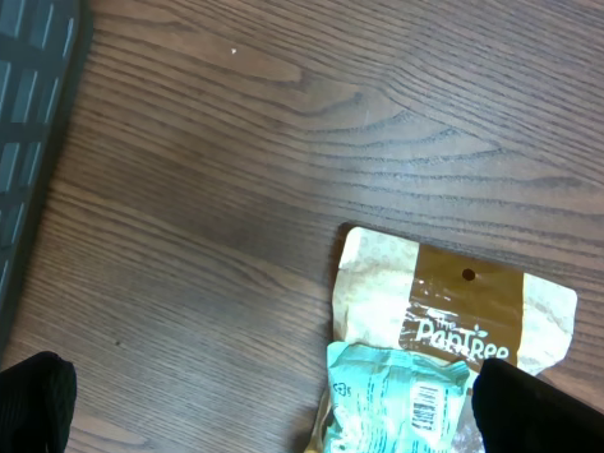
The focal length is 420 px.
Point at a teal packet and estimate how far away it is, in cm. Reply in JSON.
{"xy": [399, 393], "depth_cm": 23.7}
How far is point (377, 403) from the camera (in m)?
0.243
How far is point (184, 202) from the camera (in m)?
0.277
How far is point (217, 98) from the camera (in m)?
0.264
